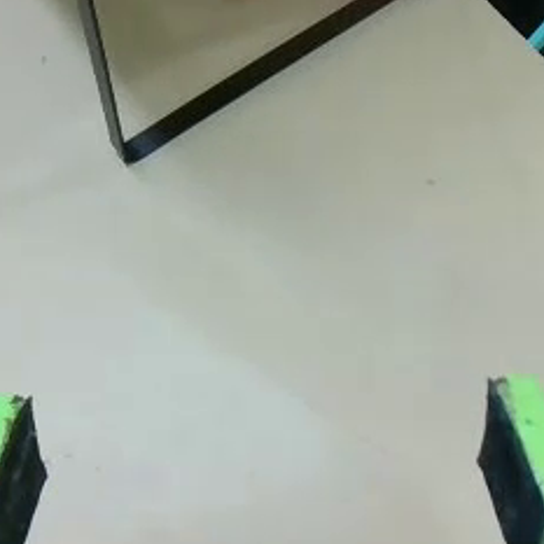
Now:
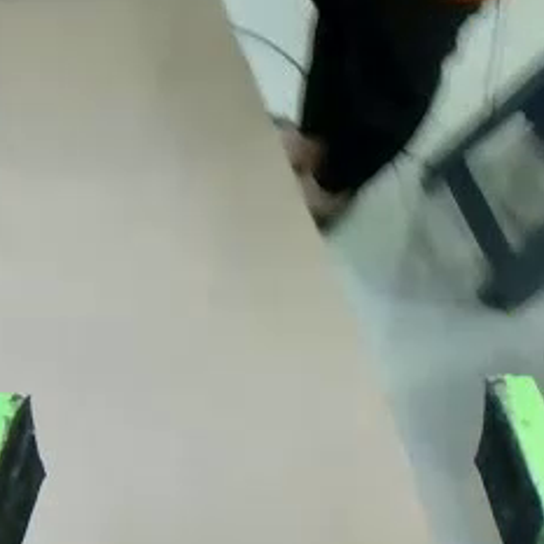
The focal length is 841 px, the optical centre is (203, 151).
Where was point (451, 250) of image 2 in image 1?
out of view
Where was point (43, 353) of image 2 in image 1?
hidden
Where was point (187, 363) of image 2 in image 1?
out of view
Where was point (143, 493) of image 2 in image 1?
out of view
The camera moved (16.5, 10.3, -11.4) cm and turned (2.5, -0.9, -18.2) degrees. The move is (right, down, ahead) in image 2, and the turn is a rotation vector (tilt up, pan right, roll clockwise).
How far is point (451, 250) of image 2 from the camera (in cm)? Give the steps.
Same point in image 1: out of view, so can't triangulate
Depth by eye ≈ 143.8 cm
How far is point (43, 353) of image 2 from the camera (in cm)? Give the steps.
Same point in image 1: hidden, so can't triangulate
Depth by eye ≈ 41.0 cm
